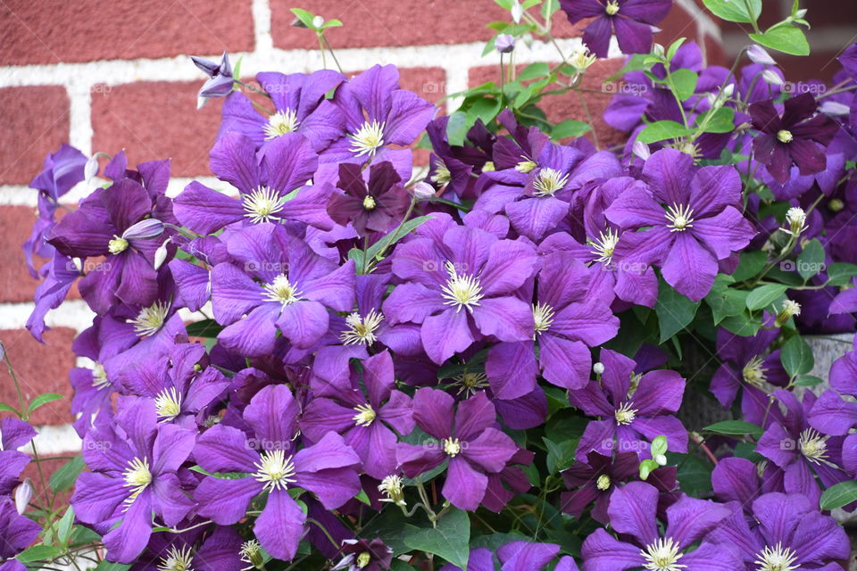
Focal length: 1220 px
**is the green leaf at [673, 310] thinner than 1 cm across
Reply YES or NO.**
NO.

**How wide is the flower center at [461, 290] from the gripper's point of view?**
Side to side, the width of the flower center at [461, 290] is about 2.5 cm.

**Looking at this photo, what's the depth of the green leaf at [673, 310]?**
The green leaf at [673, 310] is at a depth of 64.4 cm.

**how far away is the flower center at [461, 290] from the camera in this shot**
The flower center at [461, 290] appears at a camera distance of 59.1 cm.

